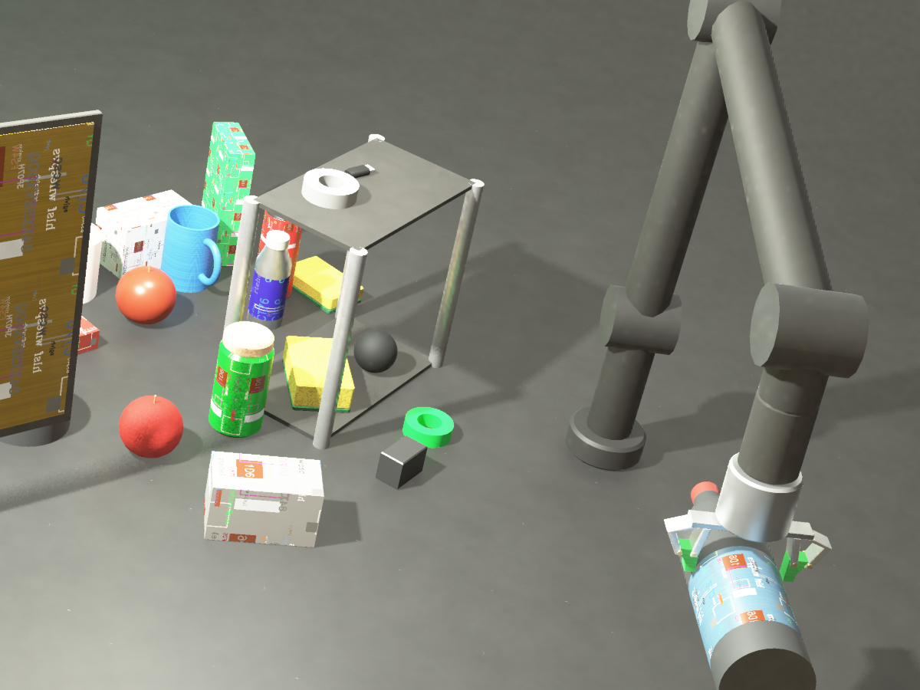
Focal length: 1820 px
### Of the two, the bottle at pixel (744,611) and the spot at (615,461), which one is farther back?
the spot at (615,461)

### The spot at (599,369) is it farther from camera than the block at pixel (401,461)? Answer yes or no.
yes

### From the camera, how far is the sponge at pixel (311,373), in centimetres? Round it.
226 cm

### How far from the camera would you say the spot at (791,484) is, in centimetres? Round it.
168 cm

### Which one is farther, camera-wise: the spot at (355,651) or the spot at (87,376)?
the spot at (87,376)

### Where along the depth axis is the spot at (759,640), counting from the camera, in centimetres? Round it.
161 cm

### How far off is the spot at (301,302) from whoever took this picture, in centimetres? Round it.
249 cm

